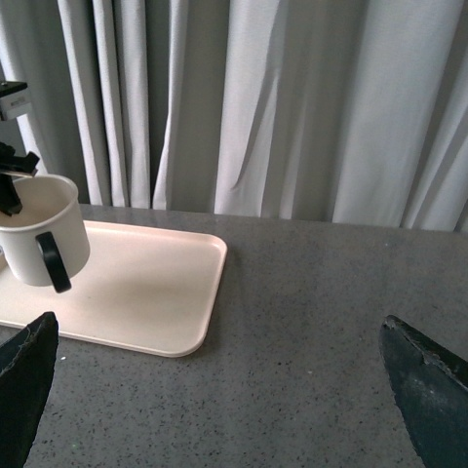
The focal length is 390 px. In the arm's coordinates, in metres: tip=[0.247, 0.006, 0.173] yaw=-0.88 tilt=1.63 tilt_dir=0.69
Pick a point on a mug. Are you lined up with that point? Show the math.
Mug: pixel (43, 243)
Where the gripper would land if lowered vertically: below the picture
Offset right in the picture: about -0.145 m
Offset up in the picture: about 0.242 m
Picture right, in the arm's axes = (cos(yaw), sin(yaw)) = (cos(-0.88), sin(-0.88)) = (0.637, -0.771)
Picture up, in the arm's axes = (-sin(yaw), cos(yaw)) = (0.771, 0.637)
Move = offset right * picture right + offset up * picture up = -0.145 * (0.637, -0.771) + 0.242 * (0.771, 0.637) = (0.094, 0.266) m
New position = tip + move = (0.247, 0.006) + (0.094, 0.266) = (0.341, 0.272) m
Length of the move = sqrt(0.094^2 + 0.266^2) = 0.282 m
Lined up (within 0.02 m)? 0.282 >= 0.02, so no
